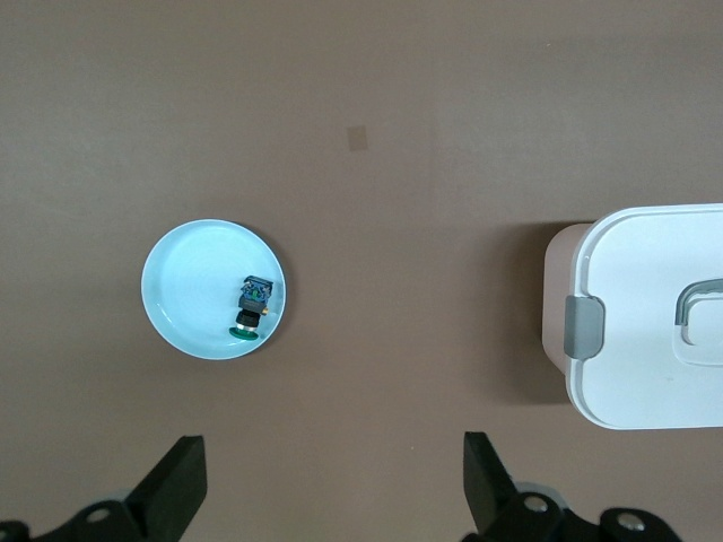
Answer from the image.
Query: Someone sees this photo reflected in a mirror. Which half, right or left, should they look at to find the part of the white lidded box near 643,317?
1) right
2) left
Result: 2)
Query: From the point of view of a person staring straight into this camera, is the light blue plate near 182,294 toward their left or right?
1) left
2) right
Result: 2)
